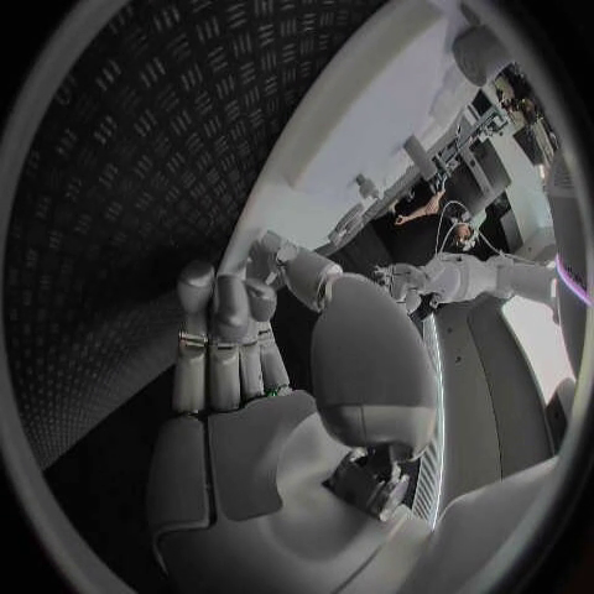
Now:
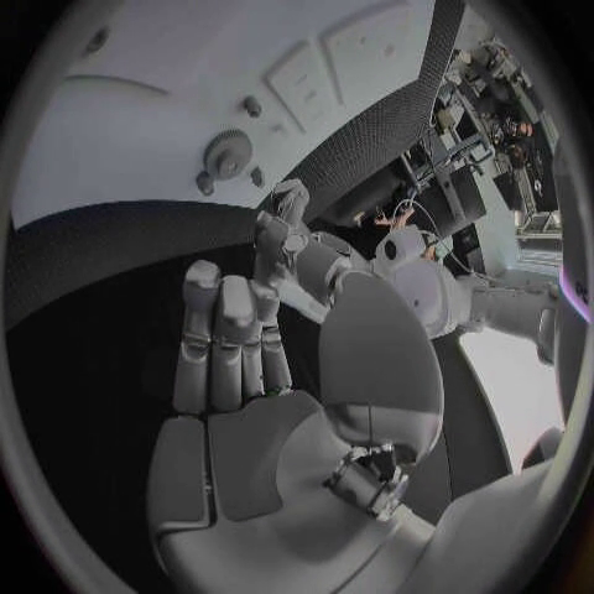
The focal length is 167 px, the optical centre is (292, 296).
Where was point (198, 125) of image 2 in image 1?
[345, 210]
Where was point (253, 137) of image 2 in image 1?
[362, 204]
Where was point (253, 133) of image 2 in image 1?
[364, 202]
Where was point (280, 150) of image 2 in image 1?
[370, 202]
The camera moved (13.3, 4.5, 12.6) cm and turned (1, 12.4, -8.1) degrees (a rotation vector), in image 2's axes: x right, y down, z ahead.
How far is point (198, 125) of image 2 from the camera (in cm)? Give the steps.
Same point in image 1: (345, 210)
Lens distortion: too large to triangulate
Depth: about 11.5 cm
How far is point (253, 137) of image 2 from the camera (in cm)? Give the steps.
Same point in image 1: (362, 204)
Lens distortion: too large to triangulate
Depth: about 17.1 cm
